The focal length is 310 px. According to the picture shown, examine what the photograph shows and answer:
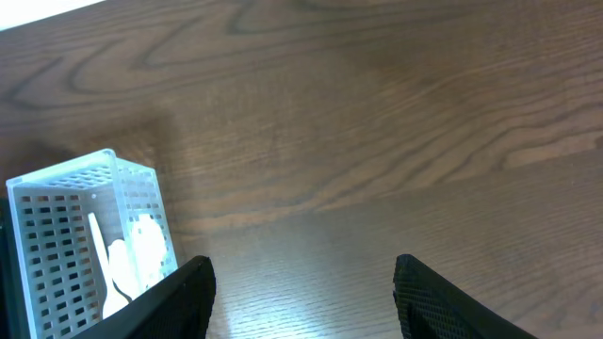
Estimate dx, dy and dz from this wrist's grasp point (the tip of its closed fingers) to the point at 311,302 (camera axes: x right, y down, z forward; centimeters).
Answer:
(1.5, 12.4, 26.4)

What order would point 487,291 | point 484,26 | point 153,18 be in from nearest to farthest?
point 487,291 < point 484,26 < point 153,18

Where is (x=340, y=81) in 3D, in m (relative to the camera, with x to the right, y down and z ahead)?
(0.052, -0.108, 0.380)

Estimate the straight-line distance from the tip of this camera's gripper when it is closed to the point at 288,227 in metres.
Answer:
0.28

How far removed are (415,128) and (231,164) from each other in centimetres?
22.9

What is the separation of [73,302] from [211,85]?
30.4 centimetres

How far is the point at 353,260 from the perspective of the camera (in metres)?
0.36

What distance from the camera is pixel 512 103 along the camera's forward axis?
355 millimetres

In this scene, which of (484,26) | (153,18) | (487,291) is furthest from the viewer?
(153,18)

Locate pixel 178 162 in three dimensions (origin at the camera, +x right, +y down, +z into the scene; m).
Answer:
(-0.155, -0.007, 0.394)

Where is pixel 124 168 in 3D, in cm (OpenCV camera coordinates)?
(-18.7, 0.0, 32.8)

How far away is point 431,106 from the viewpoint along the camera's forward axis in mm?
365

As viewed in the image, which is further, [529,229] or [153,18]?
[153,18]

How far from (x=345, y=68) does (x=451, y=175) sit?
18.2 cm

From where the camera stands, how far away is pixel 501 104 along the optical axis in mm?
356

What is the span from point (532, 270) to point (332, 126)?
0.908 ft

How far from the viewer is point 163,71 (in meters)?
0.41

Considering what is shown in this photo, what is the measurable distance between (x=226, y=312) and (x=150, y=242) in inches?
4.88

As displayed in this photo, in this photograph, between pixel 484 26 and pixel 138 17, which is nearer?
pixel 484 26

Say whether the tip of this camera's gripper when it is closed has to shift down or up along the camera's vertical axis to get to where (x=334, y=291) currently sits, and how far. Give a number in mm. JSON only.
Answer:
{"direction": "down", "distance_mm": 110}

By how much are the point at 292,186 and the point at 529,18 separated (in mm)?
348

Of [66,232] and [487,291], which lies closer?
[487,291]

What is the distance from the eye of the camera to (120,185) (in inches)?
11.96

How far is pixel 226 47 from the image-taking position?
1.317 feet

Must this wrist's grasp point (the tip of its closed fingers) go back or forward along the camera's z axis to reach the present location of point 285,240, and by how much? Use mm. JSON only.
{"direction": "forward", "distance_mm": 274}

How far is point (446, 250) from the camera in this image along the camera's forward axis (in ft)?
1.14

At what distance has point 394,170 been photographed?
1.190 feet
